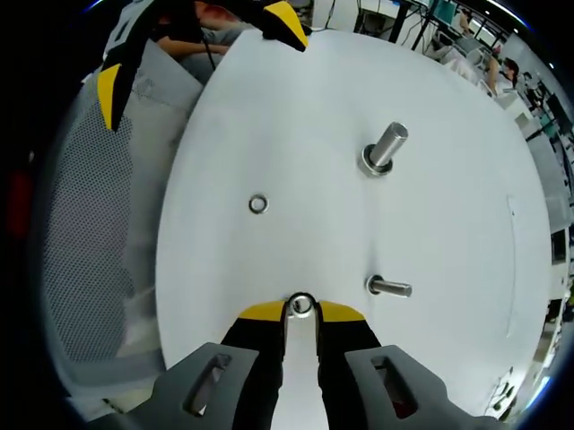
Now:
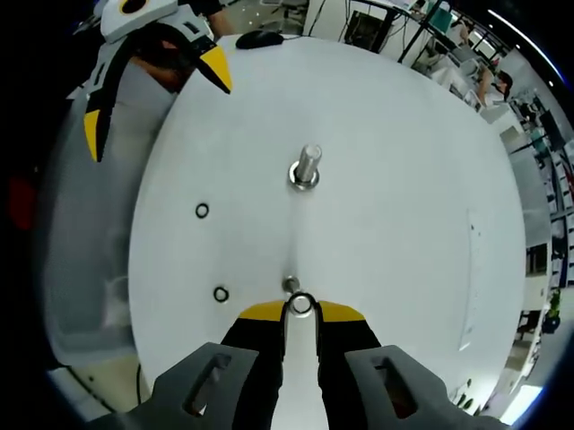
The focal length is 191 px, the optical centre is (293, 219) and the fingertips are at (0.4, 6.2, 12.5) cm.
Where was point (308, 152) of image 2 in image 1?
[396, 131]
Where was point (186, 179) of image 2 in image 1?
[233, 169]
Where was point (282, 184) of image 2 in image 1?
[353, 169]
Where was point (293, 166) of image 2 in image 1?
[365, 149]
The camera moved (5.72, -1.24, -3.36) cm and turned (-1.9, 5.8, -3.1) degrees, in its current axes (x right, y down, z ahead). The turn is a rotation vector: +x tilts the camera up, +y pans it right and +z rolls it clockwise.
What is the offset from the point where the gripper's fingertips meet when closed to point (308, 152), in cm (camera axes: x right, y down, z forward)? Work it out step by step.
Match in image 1: (396, 131)
Lens distortion: too large to triangulate
Depth by eye ~ 16.4 cm
Right of the camera ~ 1.4 cm
Down from the camera ~ -6.0 cm
Offset = (right, down, depth) - fingertips = (1.4, -6.0, 16.4) - (0.4, 6.2, 12.5) = (1.0, -12.2, 3.9) cm
Would closing now pinch that exact spot? no
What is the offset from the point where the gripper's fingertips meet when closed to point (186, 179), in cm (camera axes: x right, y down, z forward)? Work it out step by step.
Match in image 1: (233, 169)
Lens distortion: too large to triangulate
Depth by eye ~ 21.3 cm
Right of the camera ~ -13.7 cm
Down from the camera ~ -5.1 cm
Offset = (right, down, depth) - fingertips = (-13.7, -5.1, 21.3) - (0.4, 6.2, 12.5) = (-14.1, -11.3, 8.8) cm
Would closing now pinch that exact spot? no
